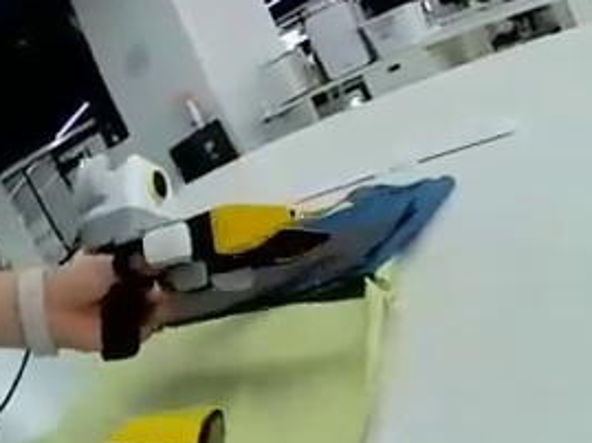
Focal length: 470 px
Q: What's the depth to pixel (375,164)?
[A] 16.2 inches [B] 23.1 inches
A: [B] 23.1 inches
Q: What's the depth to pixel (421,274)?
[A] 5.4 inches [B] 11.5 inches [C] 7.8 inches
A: [B] 11.5 inches
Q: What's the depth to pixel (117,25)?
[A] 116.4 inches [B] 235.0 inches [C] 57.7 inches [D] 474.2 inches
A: [A] 116.4 inches
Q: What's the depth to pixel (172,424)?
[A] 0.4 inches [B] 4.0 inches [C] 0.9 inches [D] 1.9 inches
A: [B] 4.0 inches
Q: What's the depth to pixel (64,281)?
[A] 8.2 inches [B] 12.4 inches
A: [B] 12.4 inches
